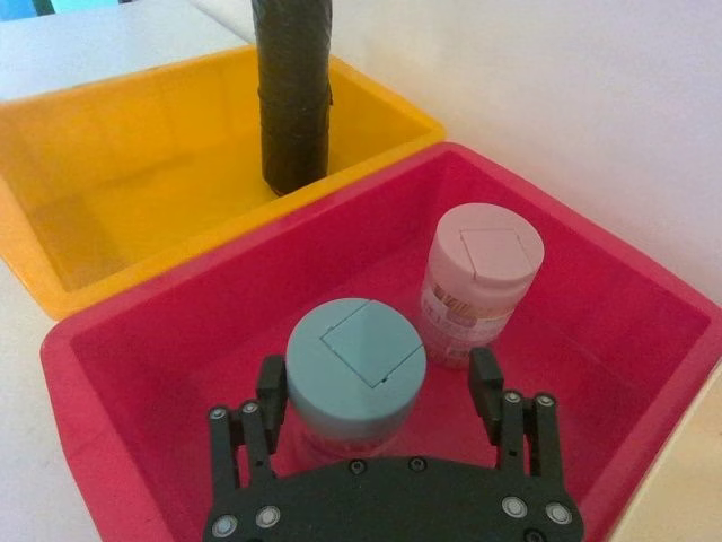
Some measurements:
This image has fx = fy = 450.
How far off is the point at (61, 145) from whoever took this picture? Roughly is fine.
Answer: Roughly 11 in from the viewpoint.
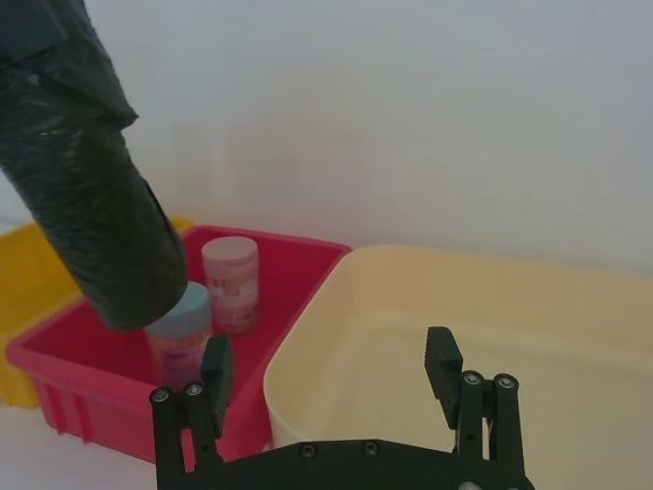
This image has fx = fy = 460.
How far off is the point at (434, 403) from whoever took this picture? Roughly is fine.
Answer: Roughly 14 in from the viewpoint.
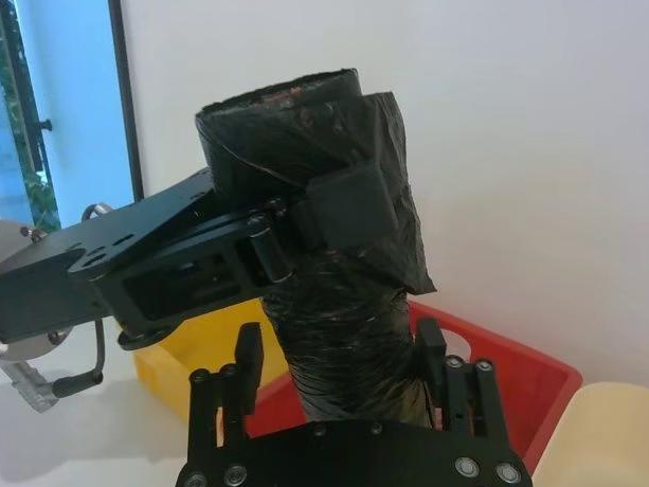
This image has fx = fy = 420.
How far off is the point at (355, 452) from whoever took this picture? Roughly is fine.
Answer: Roughly 4 in from the viewpoint.
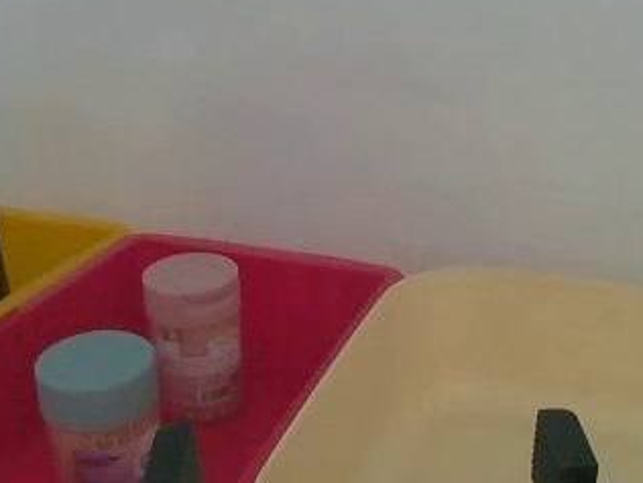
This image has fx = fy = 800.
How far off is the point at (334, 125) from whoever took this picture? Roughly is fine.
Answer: Roughly 19 in from the viewpoint.
